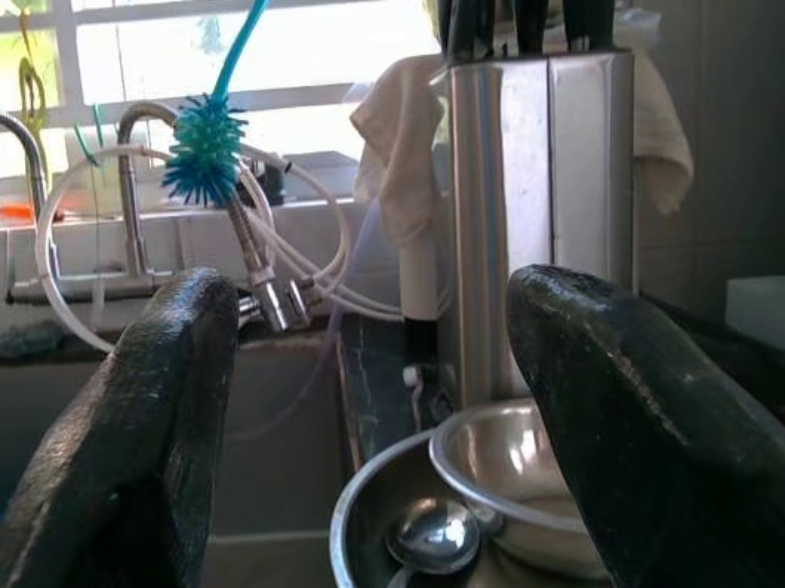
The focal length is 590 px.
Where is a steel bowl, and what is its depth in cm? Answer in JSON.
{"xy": [493, 452], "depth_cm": 31.7}
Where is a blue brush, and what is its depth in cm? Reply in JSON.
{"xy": [203, 166], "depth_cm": 46.2}
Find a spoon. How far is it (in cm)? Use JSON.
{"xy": [434, 539], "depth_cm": 27.6}
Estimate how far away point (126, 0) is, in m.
0.653
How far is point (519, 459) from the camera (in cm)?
31.8
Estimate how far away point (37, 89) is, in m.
0.653
